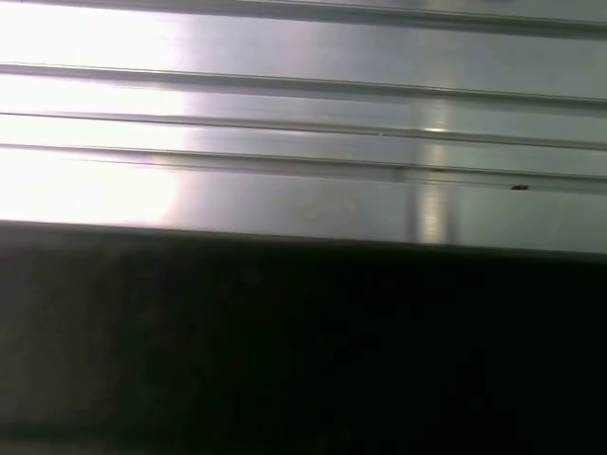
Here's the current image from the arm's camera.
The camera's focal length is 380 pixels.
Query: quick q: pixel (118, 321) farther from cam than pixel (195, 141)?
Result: no
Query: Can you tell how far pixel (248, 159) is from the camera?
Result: 196 millimetres
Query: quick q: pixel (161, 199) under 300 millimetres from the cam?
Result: yes
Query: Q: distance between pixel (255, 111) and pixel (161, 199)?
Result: 67 millimetres
